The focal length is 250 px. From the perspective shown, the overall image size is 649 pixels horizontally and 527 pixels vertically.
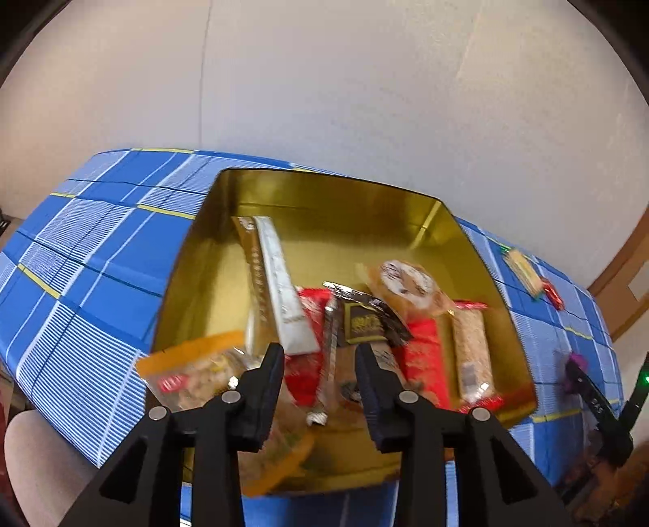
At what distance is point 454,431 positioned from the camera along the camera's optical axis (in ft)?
0.199

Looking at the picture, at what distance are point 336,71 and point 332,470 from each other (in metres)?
0.447

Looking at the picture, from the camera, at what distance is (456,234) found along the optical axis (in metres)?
0.256

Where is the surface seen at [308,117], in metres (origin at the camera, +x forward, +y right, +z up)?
(0.325, -0.017, 0.254)

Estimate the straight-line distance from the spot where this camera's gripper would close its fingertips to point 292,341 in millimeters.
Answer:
29

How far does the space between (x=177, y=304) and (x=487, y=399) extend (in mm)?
247

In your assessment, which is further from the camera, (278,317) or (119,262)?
(119,262)

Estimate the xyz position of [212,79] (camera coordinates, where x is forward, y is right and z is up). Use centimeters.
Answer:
(27.5, -17.3, 32.7)

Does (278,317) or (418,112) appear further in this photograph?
(418,112)

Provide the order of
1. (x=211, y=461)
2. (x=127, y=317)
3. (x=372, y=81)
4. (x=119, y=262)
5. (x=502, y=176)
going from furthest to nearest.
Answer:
(x=502, y=176) → (x=372, y=81) → (x=119, y=262) → (x=127, y=317) → (x=211, y=461)

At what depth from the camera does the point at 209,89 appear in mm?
288

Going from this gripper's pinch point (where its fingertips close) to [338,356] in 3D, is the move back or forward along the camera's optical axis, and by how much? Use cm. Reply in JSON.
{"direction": "forward", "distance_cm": 2.8}

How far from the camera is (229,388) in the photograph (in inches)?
4.44

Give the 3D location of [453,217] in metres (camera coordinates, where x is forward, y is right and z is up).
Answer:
(0.261, 0.162, 0.077)

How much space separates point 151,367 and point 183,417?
47 mm

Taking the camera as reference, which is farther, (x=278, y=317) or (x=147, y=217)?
(x=147, y=217)

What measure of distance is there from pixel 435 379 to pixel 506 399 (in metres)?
0.085

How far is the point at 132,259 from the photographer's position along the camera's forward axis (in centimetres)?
19.7

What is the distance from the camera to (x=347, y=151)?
1.185 ft

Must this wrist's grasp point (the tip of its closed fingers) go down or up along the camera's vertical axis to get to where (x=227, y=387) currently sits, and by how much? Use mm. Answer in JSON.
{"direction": "down", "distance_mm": 19}

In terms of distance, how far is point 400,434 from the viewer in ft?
0.208

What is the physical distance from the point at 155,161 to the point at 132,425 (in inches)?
15.62

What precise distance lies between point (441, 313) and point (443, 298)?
0.044 ft

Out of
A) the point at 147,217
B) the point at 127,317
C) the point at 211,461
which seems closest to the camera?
the point at 211,461

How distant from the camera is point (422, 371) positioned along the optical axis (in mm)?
167

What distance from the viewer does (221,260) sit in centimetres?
21.8

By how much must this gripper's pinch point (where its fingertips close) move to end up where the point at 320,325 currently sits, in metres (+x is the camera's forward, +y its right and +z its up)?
(0.041, 0.001, 0.004)
